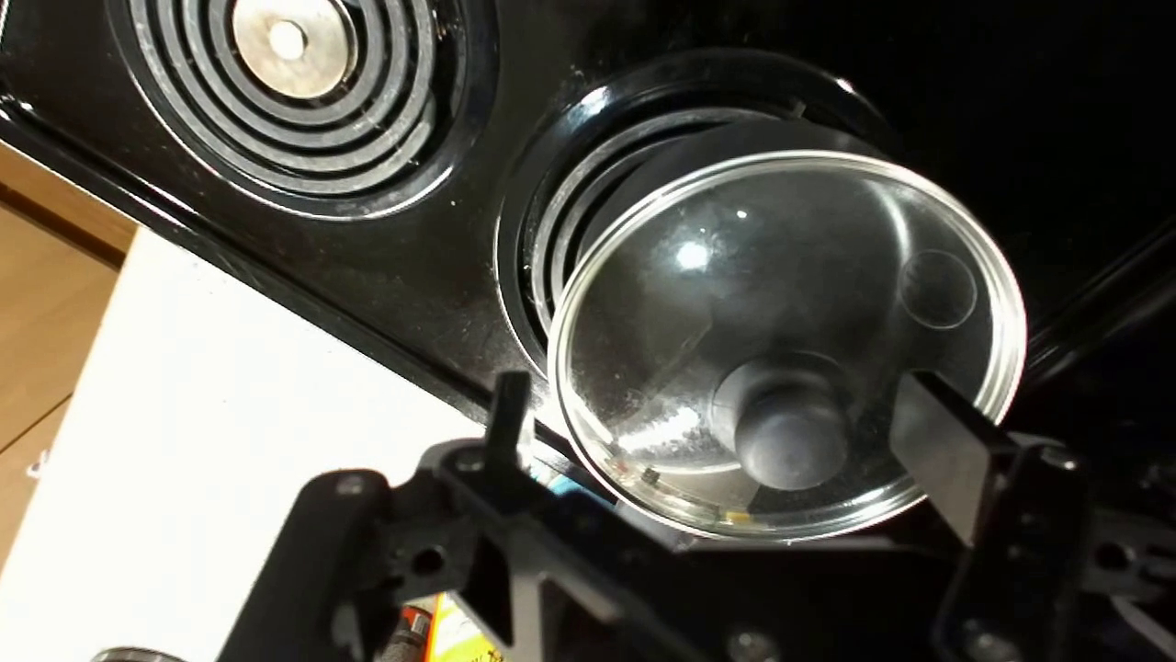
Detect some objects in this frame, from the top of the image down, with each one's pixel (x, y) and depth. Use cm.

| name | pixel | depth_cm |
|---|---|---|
| black electric stove | [401, 212] | 37.0 |
| glass pot lid | [729, 358] | 28.9 |

